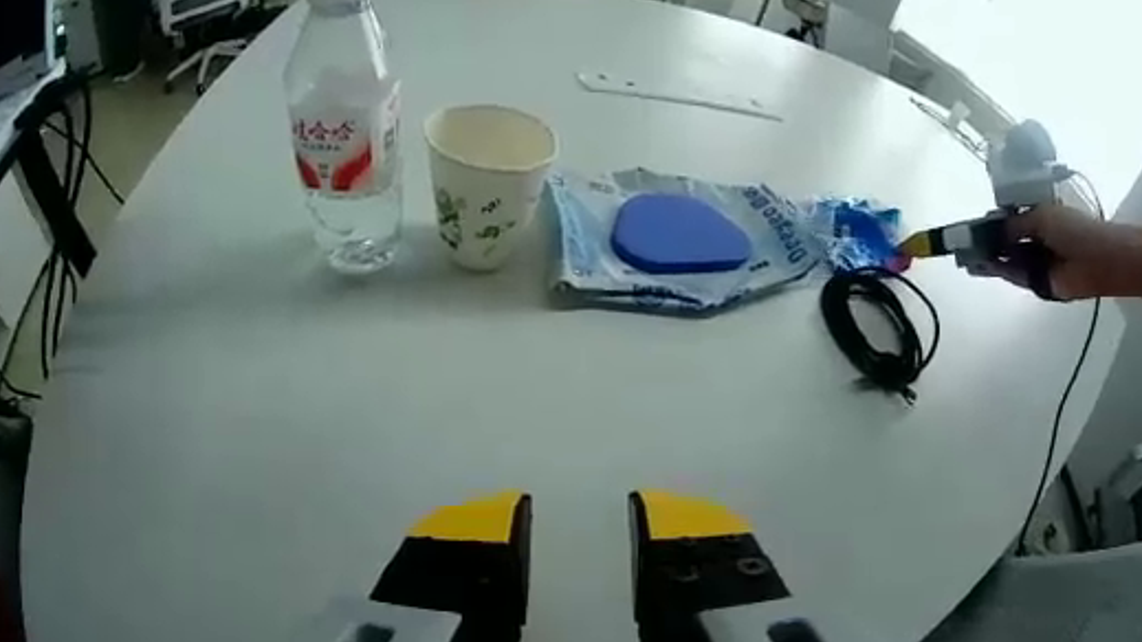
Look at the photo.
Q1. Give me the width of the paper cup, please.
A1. 5.8 centimeters

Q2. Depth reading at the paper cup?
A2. 26.8 centimeters

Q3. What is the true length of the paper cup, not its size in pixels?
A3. 9.8 centimeters

